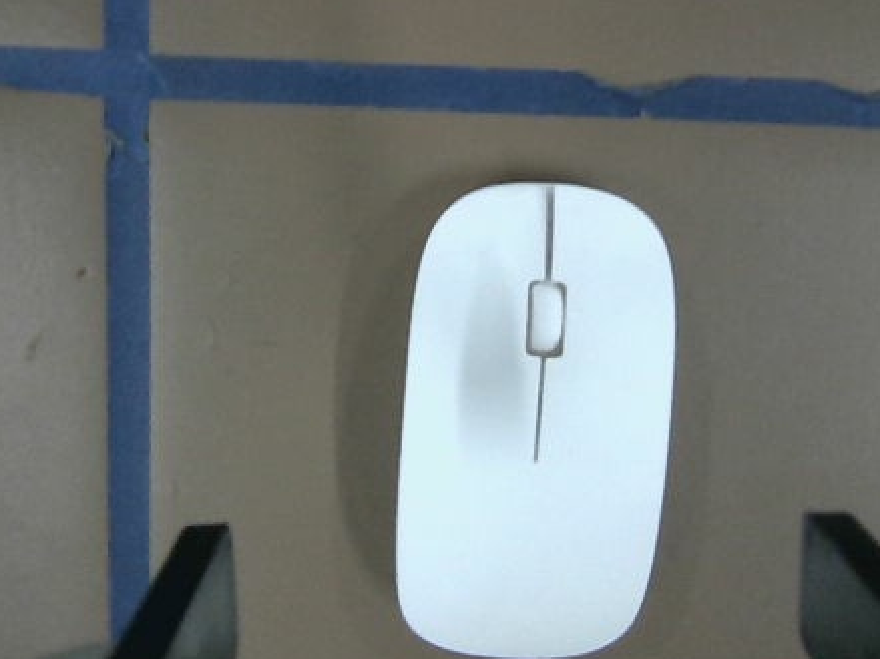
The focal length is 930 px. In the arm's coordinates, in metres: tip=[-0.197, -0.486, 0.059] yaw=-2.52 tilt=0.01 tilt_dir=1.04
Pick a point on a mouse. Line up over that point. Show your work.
Mouse: at (535, 412)
Going straight down, the gripper lands at: (500, 459)
Error right in the image ≈ 0.007 m
Error up in the image ≈ 0.010 m
Image right, in the arm's axes = (cos(yaw), sin(yaw)) = (cos(-2.52), sin(-2.52)) = (-0.813, -0.582)
Image up, in the arm's axes = (-sin(yaw), cos(yaw)) = (0.582, -0.813)
Move = error right * image right + error up * image up = 0.007 * (-0.813, -0.582) + 0.010 * (0.582, -0.813) = (0.000, -0.012) m
New position = tip + move = (-0.197, -0.486) + (0.000, -0.012) = (-0.197, -0.498) m
Length of the move = sqrt(0.000^2 + (-0.012)^2) = 0.012 m
Lined up already (within 0.02 m)? 0.012 < 0.02, so yes
